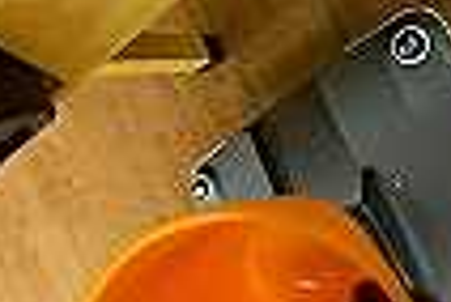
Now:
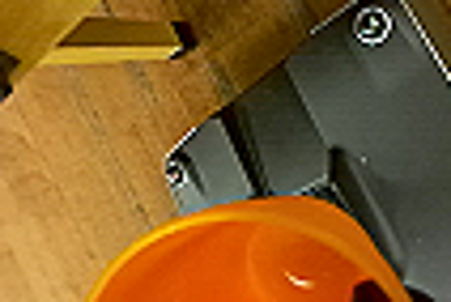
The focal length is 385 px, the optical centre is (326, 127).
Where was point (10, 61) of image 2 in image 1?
[53, 82]
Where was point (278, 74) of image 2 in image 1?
[309, 91]
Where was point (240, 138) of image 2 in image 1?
[269, 155]
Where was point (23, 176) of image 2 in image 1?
[52, 181]
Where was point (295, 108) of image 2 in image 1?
[325, 124]
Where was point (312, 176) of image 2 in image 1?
[342, 197]
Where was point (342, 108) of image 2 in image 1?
[376, 129]
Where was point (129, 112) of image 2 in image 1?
[156, 123]
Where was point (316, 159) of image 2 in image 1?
[347, 180]
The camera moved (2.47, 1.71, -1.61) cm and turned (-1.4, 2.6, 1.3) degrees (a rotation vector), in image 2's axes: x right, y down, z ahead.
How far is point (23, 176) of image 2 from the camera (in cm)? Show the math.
Same point in image 1: (52, 181)
Lens distortion: small
Corrected for the turn = (52, 181) rotated by (1.4, -2.6, -1.3) degrees = (27, 180)
Disparity in x = 27 - 23 = 4 px, too small to triangulate
Depth by eye ≈ 171.6 cm
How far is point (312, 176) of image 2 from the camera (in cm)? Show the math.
Same point in image 1: (342, 197)
Lens distortion: small
Corrected for the turn = (342, 197) rotated by (1.4, -2.6, -1.3) degrees = (326, 187)
Disparity in x = 326 - 312 = 14 px
Pixels from centre = 326 - 326 = 0 px
Depth = (focal length × move right - pixels from centre × move ahead) / disparity = (385 × 2.47 - 0 × (-1.61)) / 14 = (950.95 - 0) / 14 = 950.95 / 14 = 67.9 cm
